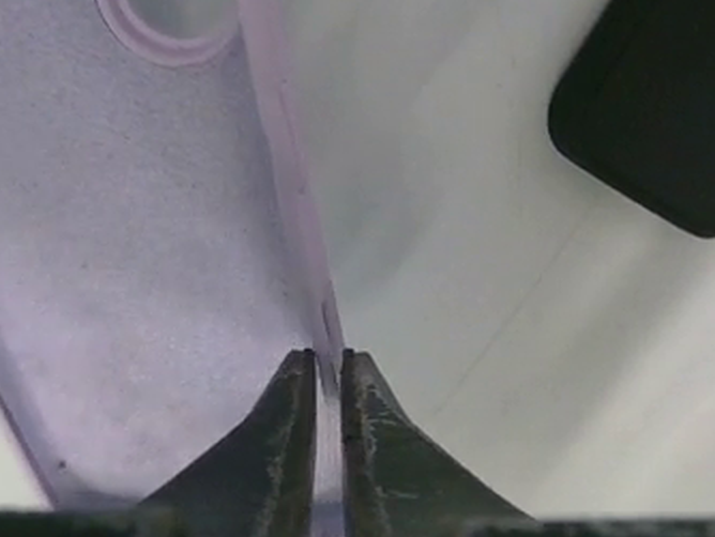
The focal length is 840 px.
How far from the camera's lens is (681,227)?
0.766ft

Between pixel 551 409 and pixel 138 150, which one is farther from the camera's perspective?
pixel 551 409

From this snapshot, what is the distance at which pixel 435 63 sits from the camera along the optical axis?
18.8cm

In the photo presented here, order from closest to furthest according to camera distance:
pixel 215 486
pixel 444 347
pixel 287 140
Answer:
pixel 215 486, pixel 287 140, pixel 444 347

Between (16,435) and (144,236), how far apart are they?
0.056 meters

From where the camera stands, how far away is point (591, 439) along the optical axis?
275mm

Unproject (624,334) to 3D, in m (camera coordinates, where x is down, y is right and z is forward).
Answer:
(0.020, 0.081, 0.256)

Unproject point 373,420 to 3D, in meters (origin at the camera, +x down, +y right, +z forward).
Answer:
(0.020, 0.002, 0.111)

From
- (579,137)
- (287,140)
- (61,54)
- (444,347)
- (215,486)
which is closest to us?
(215,486)

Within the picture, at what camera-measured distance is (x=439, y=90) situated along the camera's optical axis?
7.55 inches

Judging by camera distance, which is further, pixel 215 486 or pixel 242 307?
pixel 242 307

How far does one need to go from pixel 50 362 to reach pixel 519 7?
0.428 ft

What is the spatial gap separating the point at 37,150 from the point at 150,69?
0.027 metres

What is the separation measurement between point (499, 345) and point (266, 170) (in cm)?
9.5

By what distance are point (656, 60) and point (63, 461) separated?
16.9 centimetres

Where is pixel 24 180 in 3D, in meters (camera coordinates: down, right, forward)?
(-0.017, -0.065, 0.161)

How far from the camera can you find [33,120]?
0.157 m

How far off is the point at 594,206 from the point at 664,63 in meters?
0.041

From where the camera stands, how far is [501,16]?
0.189 metres

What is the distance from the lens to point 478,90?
196 mm

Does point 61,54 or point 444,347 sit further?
point 444,347

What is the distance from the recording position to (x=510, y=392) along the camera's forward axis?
0.248 meters

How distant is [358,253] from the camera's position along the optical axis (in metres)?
0.203
